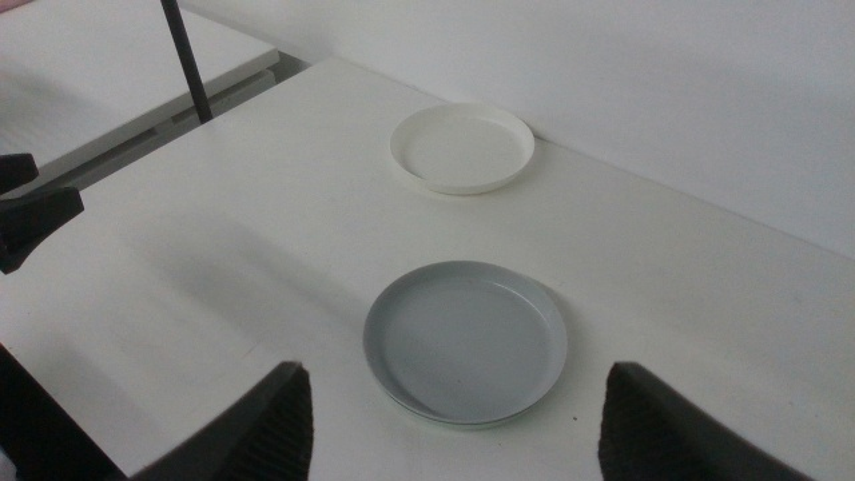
The grey bowl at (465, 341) is how far from the camera? Round it. Write numbers in words.
fifty-six centimetres
Measure the sideways offset of the grey bowl from the jaws. Round it. Write numbers in words.
three centimetres to the right
